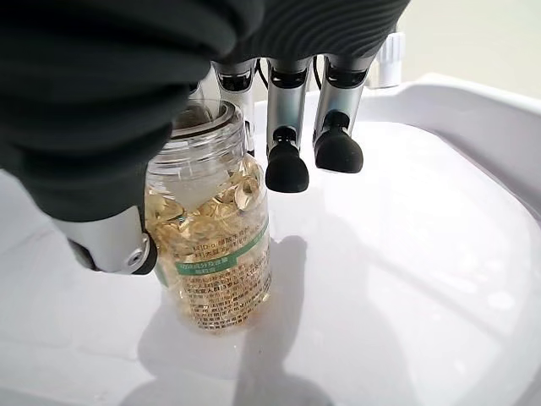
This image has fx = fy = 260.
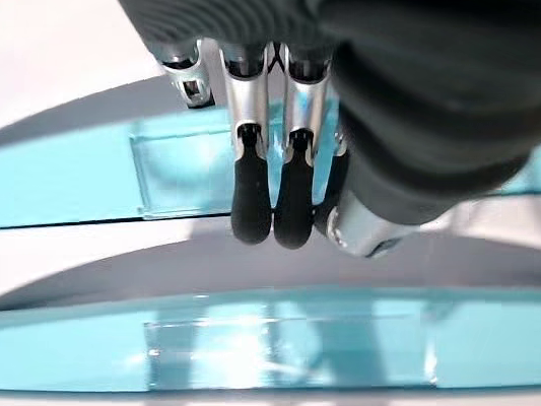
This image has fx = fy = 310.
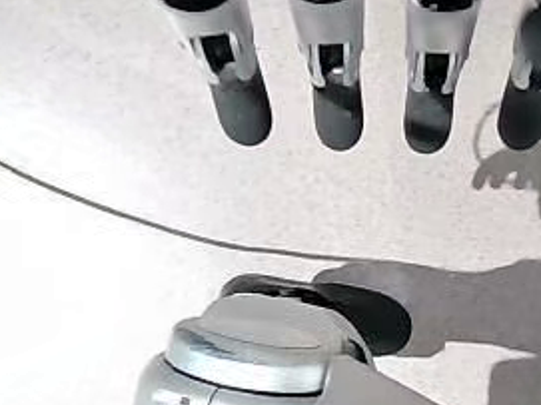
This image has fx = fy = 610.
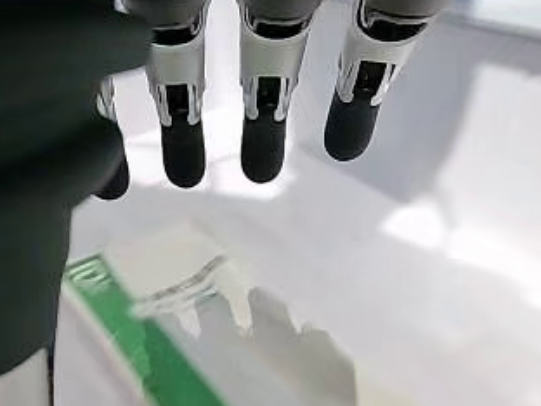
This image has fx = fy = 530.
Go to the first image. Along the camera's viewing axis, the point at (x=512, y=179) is 17.8 cm out.
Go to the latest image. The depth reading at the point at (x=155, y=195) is 35.6 cm.
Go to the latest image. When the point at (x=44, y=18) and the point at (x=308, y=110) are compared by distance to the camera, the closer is the point at (x=44, y=18).
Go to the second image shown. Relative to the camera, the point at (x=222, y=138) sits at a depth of 10.7 cm.
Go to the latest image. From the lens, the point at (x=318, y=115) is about 38.5 cm away.
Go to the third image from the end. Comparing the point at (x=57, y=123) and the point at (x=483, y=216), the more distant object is the point at (x=57, y=123).
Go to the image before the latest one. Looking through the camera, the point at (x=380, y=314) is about 62.8 cm away.
